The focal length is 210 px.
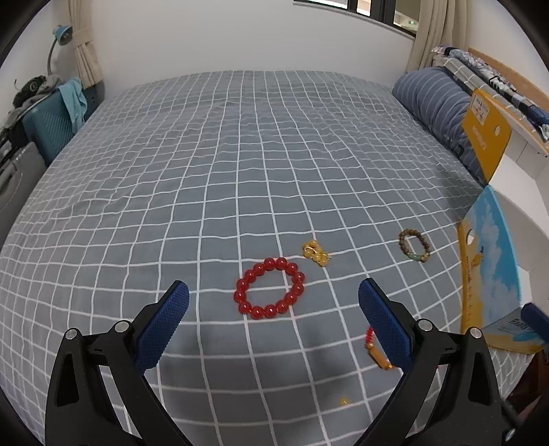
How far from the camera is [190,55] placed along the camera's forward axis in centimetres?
67.0

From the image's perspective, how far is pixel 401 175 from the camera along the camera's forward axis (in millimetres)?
404

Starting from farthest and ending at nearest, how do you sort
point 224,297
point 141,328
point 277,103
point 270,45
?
1. point 270,45
2. point 277,103
3. point 224,297
4. point 141,328

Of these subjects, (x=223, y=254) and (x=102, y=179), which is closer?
(x=223, y=254)

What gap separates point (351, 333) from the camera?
187mm

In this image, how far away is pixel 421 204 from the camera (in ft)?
1.096

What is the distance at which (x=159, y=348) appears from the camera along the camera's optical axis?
0.226 ft

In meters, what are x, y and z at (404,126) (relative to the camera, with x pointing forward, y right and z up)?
(0.628, 0.505, 0.381)

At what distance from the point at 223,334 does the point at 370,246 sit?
0.210 m

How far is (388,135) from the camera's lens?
0.547m

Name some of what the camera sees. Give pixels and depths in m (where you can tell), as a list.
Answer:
- brown bead bracelet [414,245]
- red bead bracelet [269,288]
- teal suitcase [51,127]
- loose yellow bead [343,400]: 0.143 m

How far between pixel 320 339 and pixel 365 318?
0.055m

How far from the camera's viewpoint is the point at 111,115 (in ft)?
1.875

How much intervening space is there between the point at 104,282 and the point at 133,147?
0.388 m

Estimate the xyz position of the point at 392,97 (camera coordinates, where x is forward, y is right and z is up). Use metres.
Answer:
(0.768, 0.581, 0.626)

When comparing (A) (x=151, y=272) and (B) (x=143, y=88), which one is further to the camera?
(B) (x=143, y=88)

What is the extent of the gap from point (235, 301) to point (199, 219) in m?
0.131

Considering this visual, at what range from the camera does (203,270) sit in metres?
0.227
